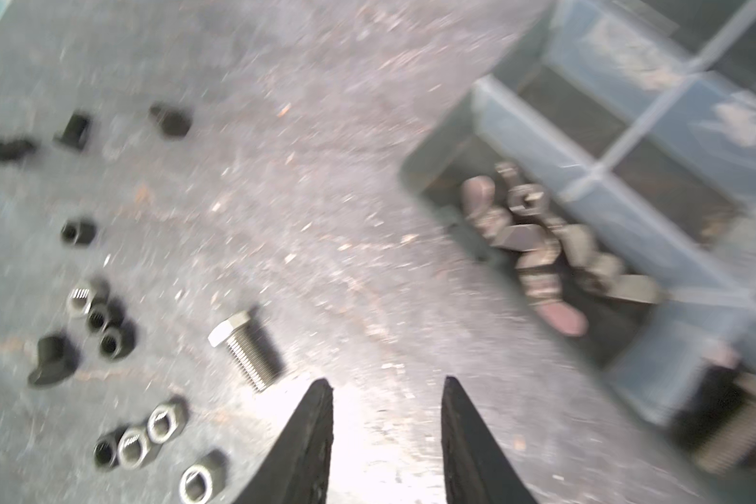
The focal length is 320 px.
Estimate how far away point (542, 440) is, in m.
0.185
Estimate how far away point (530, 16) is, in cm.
23.3
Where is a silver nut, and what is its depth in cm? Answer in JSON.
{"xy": [168, 417], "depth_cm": 23.0}
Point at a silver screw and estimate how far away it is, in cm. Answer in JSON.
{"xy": [232, 334], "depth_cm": 21.6}
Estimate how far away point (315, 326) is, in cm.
22.5
